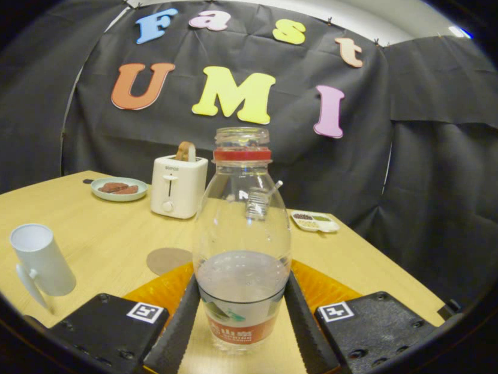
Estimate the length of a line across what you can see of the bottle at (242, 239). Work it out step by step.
Actual size ≈ 5.3 cm
Edges: (194, 239), (290, 239)
Apparent size = 290 - 194 = 96 px
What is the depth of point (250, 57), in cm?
75.9
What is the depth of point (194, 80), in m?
0.748
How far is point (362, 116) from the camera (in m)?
0.838
